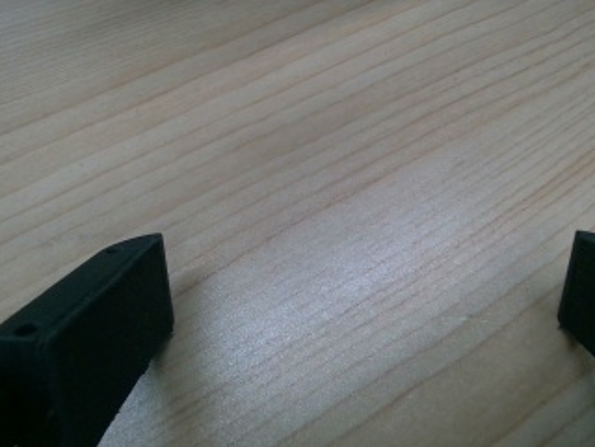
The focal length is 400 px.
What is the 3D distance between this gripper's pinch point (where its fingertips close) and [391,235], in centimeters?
2.8

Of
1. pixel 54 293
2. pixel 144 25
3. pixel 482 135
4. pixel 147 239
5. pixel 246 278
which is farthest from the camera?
pixel 144 25

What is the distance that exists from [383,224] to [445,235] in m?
0.021

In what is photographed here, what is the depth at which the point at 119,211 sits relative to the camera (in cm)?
14.5

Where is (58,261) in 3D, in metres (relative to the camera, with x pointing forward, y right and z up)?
(0.137, -0.079, -0.013)

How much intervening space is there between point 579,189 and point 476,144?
3.9 centimetres

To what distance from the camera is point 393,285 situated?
0.417ft

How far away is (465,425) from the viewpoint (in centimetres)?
10.8

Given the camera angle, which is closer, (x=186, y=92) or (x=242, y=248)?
(x=242, y=248)

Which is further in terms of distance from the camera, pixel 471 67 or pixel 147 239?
pixel 471 67

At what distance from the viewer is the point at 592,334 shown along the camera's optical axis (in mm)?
84

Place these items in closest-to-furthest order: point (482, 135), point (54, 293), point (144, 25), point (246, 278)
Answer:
point (54, 293) → point (246, 278) → point (482, 135) → point (144, 25)

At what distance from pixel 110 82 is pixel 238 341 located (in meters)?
0.124

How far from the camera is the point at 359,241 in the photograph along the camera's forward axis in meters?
0.135

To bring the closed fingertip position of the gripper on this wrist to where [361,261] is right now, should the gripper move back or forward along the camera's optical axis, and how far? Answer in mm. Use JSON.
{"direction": "forward", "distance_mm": 20}

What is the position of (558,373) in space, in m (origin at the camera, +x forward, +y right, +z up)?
(0.112, 0.076, -0.044)

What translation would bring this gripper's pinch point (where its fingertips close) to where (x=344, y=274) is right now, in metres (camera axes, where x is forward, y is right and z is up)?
(0.018, -0.002, -0.010)

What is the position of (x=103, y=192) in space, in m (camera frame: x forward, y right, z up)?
(0.149, -0.070, 0.011)

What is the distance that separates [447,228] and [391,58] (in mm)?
83

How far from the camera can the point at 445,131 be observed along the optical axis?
15.4 cm

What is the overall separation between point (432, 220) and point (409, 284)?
0.025m

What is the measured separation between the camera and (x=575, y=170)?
5.63 inches

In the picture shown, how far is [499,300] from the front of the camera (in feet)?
0.404

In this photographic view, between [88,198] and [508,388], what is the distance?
0.151 meters

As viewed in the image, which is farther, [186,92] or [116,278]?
[186,92]

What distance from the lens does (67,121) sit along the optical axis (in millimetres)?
165

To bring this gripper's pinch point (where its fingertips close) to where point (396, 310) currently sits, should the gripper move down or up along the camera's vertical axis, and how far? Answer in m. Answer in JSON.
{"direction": "down", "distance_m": 0.020}
